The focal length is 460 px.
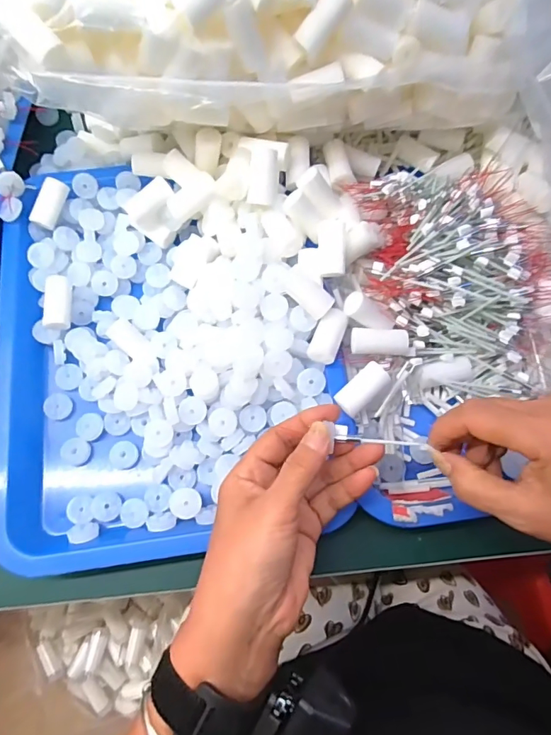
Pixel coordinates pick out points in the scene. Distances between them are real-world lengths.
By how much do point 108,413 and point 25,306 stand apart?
116 millimetres

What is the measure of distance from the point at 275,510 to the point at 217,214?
0.24 meters

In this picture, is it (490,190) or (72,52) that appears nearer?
(72,52)

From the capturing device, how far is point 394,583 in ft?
1.57

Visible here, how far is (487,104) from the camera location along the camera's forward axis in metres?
0.37

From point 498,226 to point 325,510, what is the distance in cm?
24.6

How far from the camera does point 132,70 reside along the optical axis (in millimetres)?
309

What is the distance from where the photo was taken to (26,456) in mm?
343

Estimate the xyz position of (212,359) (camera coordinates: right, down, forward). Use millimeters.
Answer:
(-49, -6, 351)

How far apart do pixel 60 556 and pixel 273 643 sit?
0.538 feet

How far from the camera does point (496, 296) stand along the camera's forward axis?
1.106ft

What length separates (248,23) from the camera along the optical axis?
0.30 m

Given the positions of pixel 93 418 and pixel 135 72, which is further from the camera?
pixel 93 418

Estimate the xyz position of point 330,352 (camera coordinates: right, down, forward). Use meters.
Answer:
(0.040, -0.011, 0.332)

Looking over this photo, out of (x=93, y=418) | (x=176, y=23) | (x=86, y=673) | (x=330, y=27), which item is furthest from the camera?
(x=86, y=673)

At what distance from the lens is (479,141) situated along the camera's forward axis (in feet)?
1.42

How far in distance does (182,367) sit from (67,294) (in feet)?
0.37

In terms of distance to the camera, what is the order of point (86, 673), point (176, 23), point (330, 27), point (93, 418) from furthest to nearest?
point (86, 673) > point (93, 418) > point (330, 27) > point (176, 23)

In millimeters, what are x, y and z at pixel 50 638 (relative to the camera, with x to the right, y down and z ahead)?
(-296, 357, 603)

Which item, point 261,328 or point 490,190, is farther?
point 490,190

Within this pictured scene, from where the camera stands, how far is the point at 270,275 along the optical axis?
347mm

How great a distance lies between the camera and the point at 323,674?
0.838 feet

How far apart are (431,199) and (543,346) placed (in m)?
0.15
